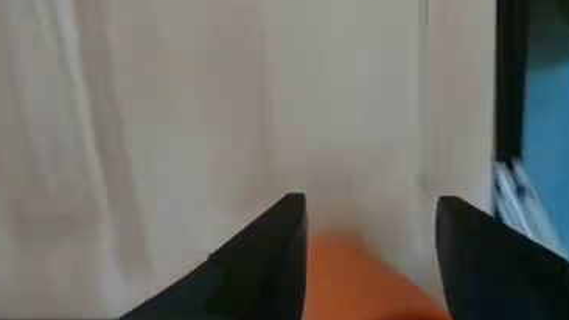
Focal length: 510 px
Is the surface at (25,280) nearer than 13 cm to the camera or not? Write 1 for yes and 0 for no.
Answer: 0
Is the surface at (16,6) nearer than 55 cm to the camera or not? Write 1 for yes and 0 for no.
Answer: 1
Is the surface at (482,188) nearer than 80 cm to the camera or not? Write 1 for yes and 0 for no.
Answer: 1
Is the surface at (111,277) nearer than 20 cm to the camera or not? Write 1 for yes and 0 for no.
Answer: 0
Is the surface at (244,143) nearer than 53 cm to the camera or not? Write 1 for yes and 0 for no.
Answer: 1
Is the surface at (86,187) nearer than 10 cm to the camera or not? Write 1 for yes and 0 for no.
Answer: 0
